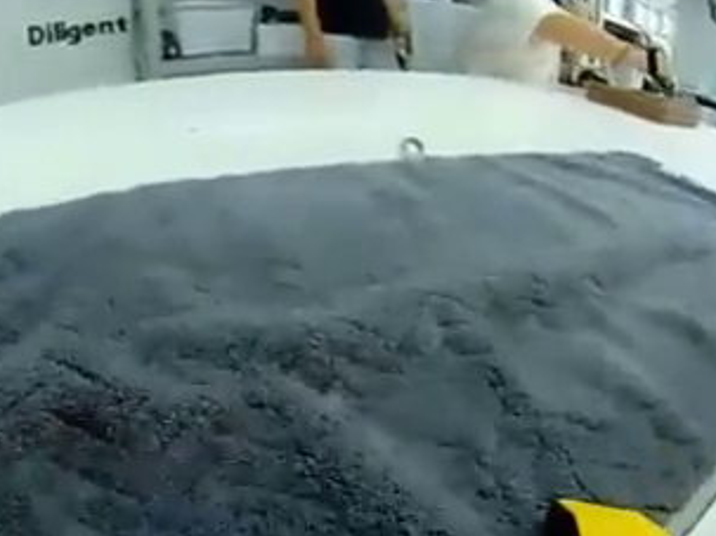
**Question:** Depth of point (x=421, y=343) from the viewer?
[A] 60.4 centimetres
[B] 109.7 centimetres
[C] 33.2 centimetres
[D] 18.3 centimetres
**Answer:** D

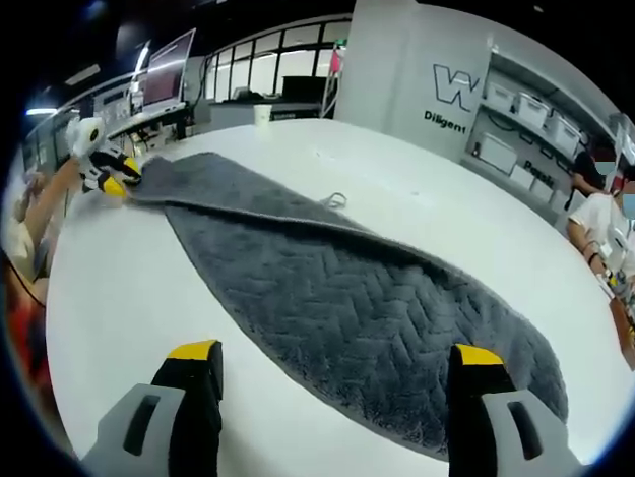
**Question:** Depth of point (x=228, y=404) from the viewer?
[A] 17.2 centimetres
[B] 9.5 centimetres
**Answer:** B

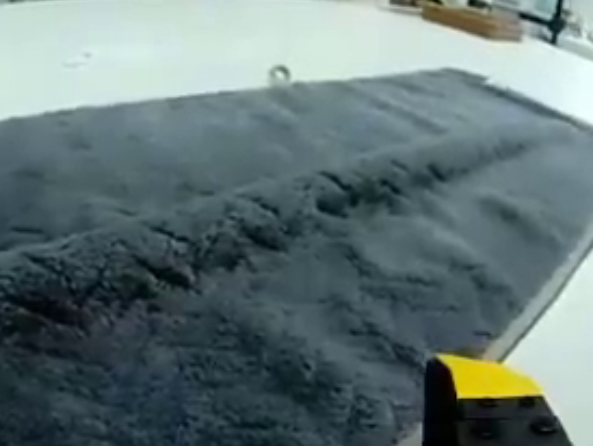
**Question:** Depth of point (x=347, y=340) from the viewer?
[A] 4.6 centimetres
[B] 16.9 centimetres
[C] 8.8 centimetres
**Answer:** B

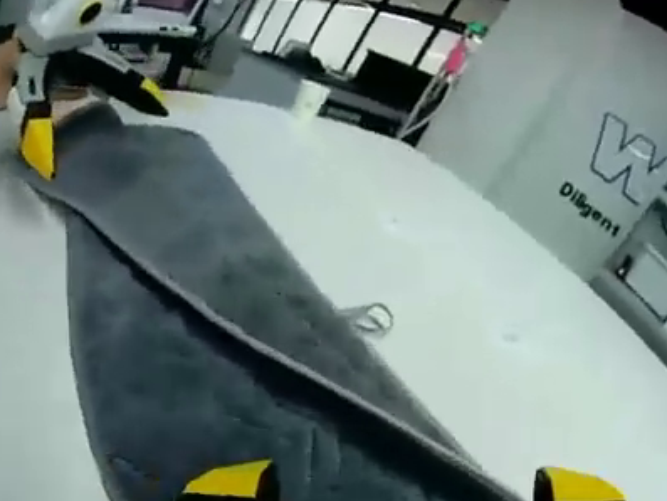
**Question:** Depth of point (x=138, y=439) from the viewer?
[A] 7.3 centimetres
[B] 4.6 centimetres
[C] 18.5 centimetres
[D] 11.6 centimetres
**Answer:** D

